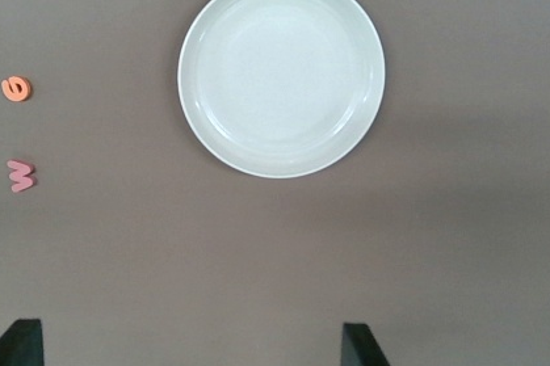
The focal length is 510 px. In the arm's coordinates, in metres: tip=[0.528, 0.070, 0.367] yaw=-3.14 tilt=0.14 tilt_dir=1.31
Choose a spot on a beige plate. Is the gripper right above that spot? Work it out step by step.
Beige plate: pixel (281, 75)
Spot straight below the gripper: (228, 119)
Gap right in the picture: about 0.054 m
Gap up in the picture: about 0.045 m
Picture right, in the arm's axes = (cos(yaw), sin(yaw)) = (cos(-3.14), sin(-3.14)) = (-1.000, -0.002)
Picture up, in the arm's axes = (-sin(yaw), cos(yaw)) = (0.002, -1.000)
Move = gap right * picture right + gap up * picture up = 0.054 * (-1.000, -0.002) + 0.045 * (0.002, -1.000) = (-0.054, -0.045) m
Goal = tip + move = (0.528, 0.070) + (-0.054, -0.045) = (0.474, 0.025) m
Length of the move = sqrt((-0.054)^2 + (-0.045)^2) = 0.070 m
Lined up (within 0.02 m)? 0.070 >= 0.02, so no
